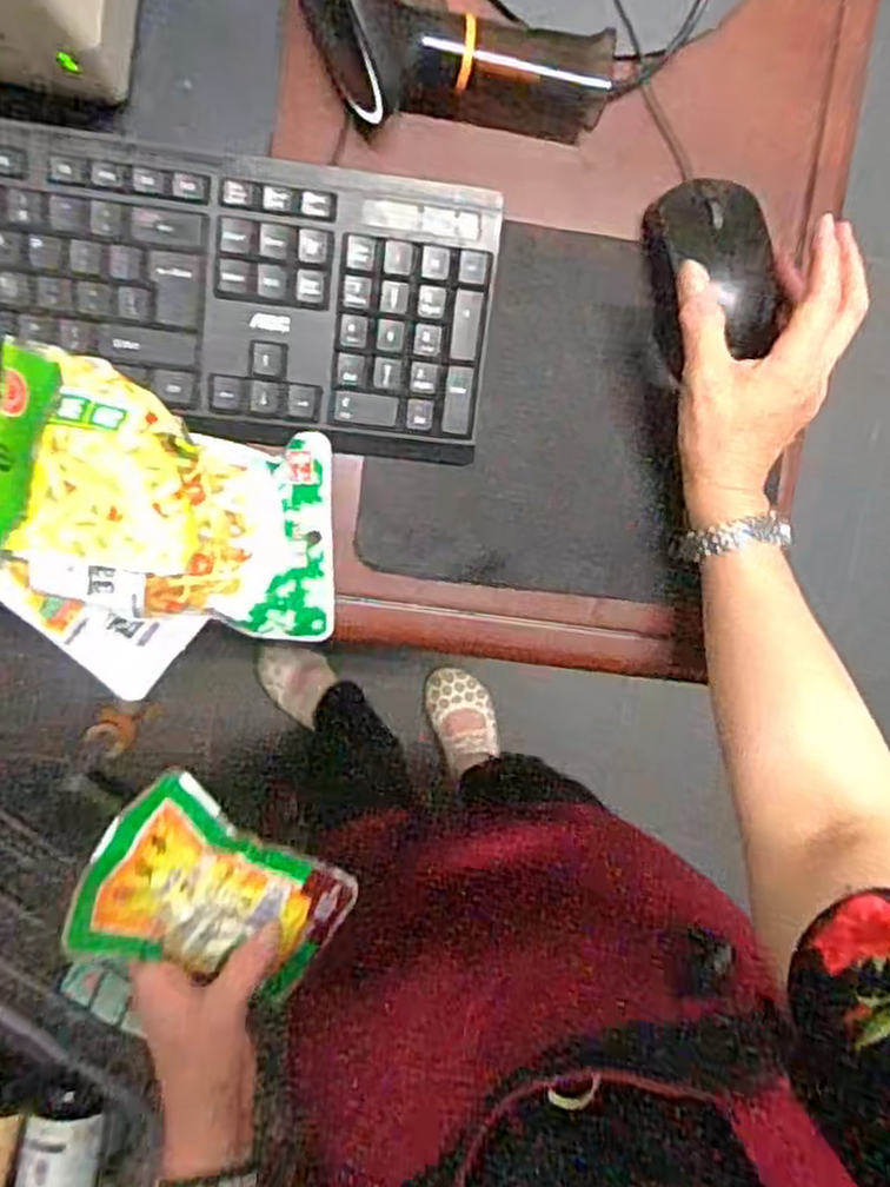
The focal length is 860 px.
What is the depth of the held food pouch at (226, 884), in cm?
48.0
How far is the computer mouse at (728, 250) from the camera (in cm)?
46.3
